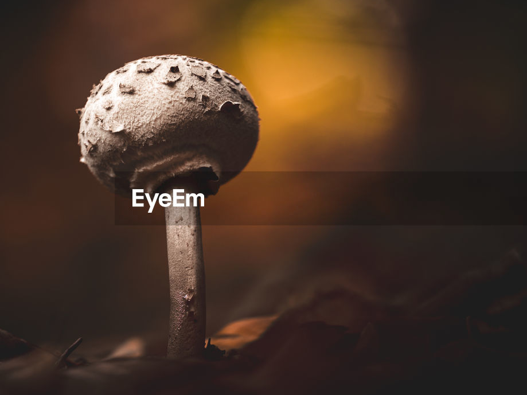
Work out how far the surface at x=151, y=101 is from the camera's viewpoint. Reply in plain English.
Maybe 133 millimeters.
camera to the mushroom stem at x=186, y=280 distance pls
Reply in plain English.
The camera is 146 millimeters from the mushroom stem at x=186, y=280.
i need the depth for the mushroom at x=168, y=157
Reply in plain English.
That's 142 millimeters.
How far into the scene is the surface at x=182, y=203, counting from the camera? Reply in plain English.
149 millimeters, roughly.
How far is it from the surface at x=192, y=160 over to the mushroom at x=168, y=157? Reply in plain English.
About 8 millimeters apart.
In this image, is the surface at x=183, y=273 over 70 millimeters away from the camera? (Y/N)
Y
